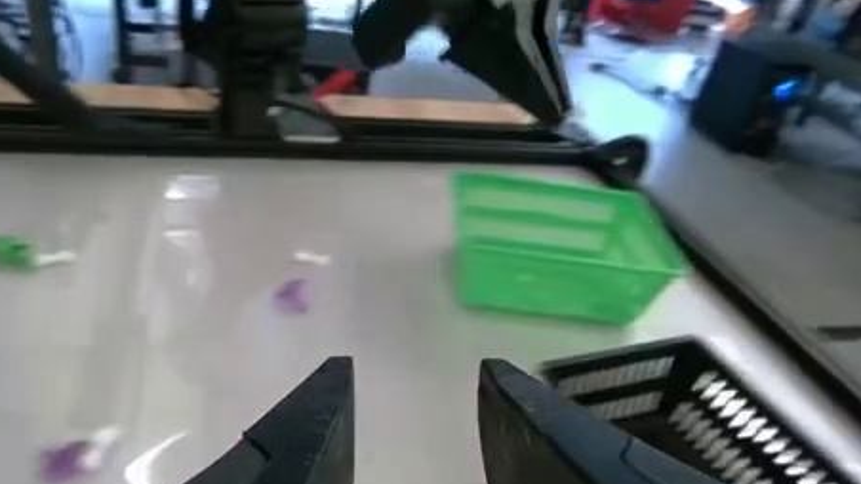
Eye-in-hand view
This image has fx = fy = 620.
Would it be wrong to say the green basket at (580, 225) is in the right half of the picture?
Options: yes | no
no
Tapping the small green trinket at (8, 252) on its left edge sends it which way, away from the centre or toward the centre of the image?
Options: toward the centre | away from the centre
toward the centre
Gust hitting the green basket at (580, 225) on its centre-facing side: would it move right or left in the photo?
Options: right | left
right
